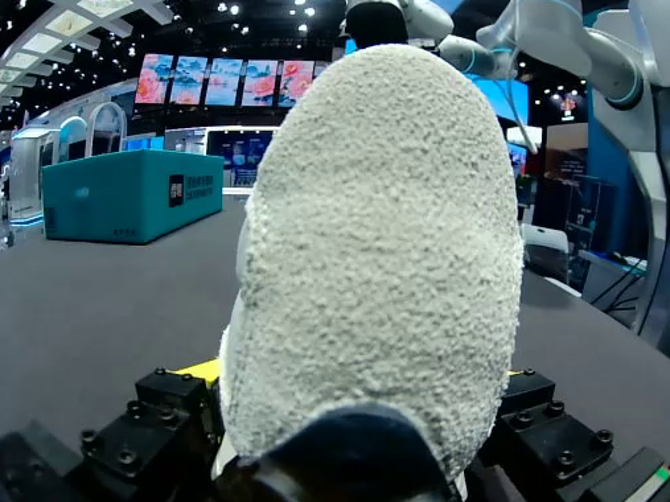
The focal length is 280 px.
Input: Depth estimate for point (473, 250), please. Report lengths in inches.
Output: 1.9 in
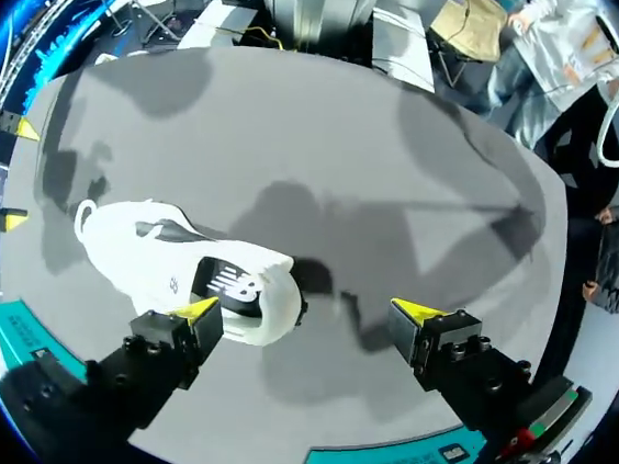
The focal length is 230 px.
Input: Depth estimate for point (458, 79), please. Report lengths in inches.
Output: 44.8 in
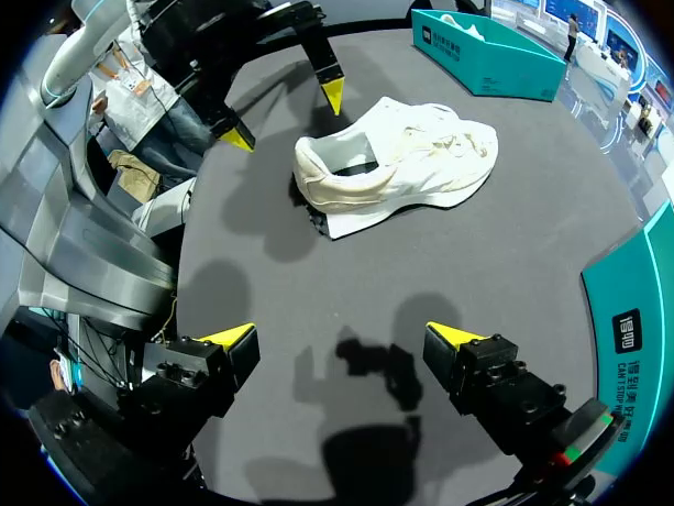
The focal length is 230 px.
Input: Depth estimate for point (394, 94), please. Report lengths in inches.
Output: 15.2 in
